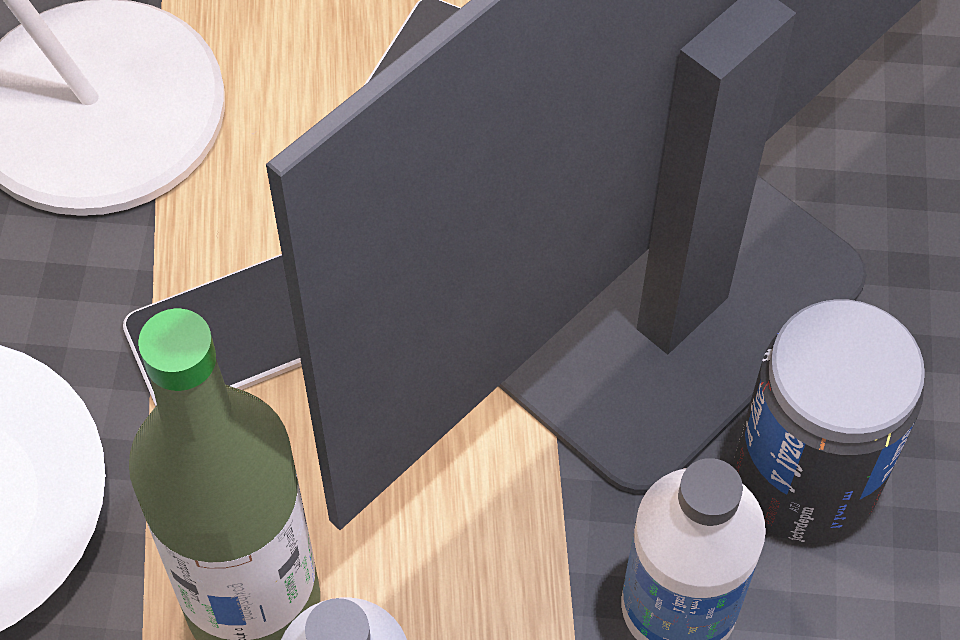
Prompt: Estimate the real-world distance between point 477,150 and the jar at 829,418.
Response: 263 millimetres

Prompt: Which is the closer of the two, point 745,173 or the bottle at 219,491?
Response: the bottle at 219,491

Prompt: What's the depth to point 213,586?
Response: 896 millimetres

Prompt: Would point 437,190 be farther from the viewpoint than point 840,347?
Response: no

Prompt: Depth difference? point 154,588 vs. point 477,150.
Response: 259 millimetres

